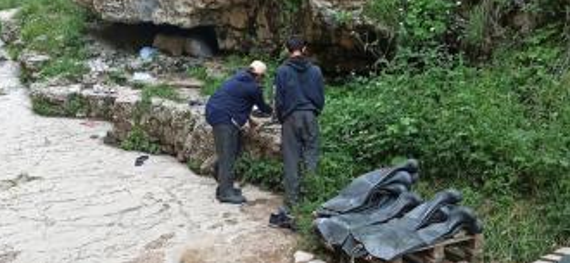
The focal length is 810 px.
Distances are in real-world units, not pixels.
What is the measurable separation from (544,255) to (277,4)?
19.5ft

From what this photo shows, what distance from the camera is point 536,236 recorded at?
6.47 m

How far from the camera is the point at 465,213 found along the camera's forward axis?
20.3 ft

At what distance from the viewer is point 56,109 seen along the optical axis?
12.9 meters

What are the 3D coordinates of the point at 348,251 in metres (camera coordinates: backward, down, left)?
(-6.20, 0.93, -0.49)

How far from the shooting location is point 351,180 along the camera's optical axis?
7714 mm

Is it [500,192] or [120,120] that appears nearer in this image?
[500,192]

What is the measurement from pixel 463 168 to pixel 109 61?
27.0 feet

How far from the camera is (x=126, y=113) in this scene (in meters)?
11.0

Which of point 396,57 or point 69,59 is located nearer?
point 396,57

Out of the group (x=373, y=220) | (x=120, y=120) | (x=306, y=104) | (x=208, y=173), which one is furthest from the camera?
(x=120, y=120)

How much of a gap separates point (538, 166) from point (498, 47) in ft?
7.76

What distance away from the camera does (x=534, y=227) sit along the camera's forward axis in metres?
6.51

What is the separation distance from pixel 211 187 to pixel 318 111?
68.5 inches

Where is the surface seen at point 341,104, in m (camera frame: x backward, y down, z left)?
(-8.82, -0.29, -0.61)

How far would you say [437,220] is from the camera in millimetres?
6335

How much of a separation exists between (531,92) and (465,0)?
6.31ft

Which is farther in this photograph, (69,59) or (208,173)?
(69,59)

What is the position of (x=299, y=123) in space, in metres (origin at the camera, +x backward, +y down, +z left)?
(-7.76, -0.07, -0.14)

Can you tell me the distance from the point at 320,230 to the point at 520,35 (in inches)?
141

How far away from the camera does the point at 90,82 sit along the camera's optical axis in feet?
43.1

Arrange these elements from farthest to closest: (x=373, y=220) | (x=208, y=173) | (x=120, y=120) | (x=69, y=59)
(x=69, y=59) → (x=120, y=120) → (x=208, y=173) → (x=373, y=220)

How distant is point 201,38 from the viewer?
1322 centimetres
